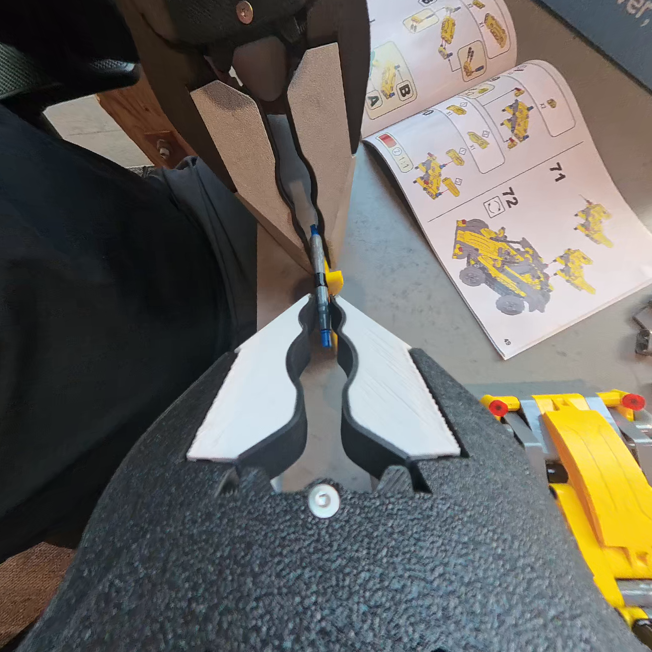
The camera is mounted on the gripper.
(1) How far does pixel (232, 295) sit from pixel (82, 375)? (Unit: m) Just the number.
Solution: 0.138
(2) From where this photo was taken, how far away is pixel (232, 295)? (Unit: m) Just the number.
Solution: 0.277
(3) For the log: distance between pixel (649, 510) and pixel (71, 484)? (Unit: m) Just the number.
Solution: 0.307
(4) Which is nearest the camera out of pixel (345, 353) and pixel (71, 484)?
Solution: pixel (345, 353)
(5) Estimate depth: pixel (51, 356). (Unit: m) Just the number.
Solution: 0.153
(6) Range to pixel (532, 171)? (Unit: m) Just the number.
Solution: 0.182
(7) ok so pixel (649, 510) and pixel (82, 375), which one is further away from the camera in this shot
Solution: pixel (82, 375)
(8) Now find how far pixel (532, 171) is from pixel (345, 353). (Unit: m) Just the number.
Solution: 0.189
